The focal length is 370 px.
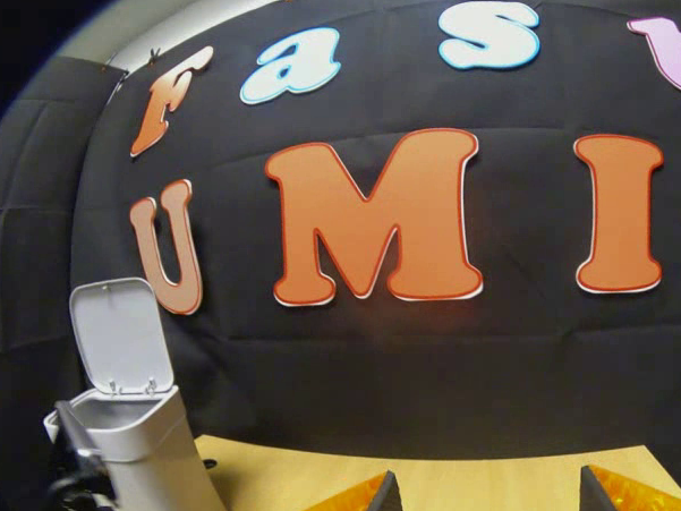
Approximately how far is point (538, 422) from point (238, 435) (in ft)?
2.218

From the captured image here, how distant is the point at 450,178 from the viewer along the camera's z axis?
56.9cm

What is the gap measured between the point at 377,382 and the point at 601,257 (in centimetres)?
46.8

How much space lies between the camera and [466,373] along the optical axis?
561mm

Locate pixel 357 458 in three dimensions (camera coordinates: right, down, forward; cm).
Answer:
(0.4, 47.0, 65.2)

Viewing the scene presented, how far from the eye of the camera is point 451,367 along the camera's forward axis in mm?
570

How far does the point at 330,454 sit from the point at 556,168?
77.8 cm

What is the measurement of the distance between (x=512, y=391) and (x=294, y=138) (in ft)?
2.213

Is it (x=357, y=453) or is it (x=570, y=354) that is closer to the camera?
(x=570, y=354)

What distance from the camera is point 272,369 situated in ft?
2.274

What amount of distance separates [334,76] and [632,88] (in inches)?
22.64

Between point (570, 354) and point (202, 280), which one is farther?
point (202, 280)

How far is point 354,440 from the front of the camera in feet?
2.125

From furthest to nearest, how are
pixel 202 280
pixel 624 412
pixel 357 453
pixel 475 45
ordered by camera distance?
pixel 202 280 > pixel 357 453 > pixel 475 45 > pixel 624 412

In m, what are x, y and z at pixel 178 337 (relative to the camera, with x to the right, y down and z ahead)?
(-0.396, 0.185, 0.778)

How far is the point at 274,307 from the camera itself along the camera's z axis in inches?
26.88

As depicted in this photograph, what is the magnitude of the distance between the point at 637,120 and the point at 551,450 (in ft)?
2.467

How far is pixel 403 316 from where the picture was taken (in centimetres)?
59.5

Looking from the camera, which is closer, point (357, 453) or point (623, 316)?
point (623, 316)

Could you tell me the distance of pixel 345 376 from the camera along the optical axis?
2.096 feet

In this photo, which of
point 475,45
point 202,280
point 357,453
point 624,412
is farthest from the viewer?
point 202,280

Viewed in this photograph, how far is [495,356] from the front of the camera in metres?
0.543

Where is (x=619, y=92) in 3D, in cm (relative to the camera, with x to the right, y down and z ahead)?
(45.8, -38.5, 46.7)
